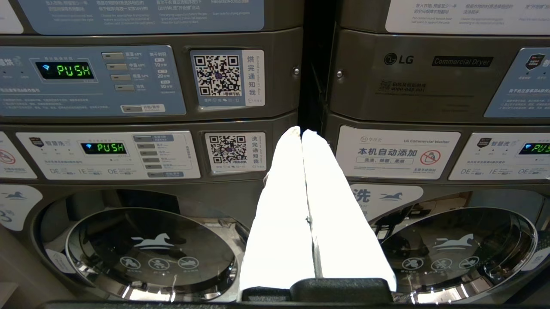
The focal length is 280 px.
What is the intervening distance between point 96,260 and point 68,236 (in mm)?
112

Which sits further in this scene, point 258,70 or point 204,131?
point 204,131

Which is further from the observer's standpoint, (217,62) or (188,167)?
(188,167)

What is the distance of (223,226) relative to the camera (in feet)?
2.055

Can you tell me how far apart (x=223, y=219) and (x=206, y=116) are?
0.265 metres

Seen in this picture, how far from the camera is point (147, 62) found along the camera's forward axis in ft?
1.229

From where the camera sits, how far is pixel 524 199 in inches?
22.27

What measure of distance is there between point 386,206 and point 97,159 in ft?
1.786

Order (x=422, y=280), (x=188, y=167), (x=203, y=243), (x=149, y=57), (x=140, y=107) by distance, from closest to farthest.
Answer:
(x=149, y=57)
(x=140, y=107)
(x=188, y=167)
(x=203, y=243)
(x=422, y=280)

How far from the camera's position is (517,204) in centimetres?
57.7

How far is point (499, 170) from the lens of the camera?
19.60 inches

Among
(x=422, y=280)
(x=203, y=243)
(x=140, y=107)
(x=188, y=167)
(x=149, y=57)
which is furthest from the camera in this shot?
(x=422, y=280)

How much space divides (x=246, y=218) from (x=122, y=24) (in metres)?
0.414

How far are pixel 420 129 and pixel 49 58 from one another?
54.0cm

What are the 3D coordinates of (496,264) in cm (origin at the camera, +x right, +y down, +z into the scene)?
(58.6, 28.5, 74.4)

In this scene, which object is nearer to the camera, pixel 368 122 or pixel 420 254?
pixel 368 122

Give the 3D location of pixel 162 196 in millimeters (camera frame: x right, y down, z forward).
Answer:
(-225, 78, 561)

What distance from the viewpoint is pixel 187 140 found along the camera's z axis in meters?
0.460

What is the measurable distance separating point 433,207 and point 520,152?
7.06 inches

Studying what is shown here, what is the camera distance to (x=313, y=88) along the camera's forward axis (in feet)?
1.582

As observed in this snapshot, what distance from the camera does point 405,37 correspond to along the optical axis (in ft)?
1.176

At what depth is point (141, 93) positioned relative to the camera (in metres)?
0.404

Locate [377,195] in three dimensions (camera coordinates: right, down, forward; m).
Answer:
(0.198, 0.075, 0.551)
